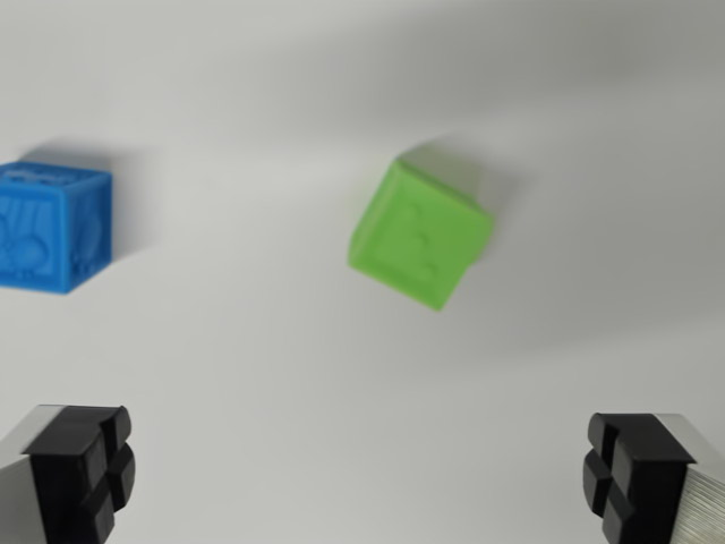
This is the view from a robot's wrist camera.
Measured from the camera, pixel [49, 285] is 11 inches away.
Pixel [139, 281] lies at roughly 13 inches from the camera.
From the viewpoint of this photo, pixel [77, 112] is 12 inches away.
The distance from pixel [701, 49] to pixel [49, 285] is 14 inches.
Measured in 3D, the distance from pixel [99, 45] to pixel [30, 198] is 3 inches.
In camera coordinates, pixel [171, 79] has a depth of 12 inches.
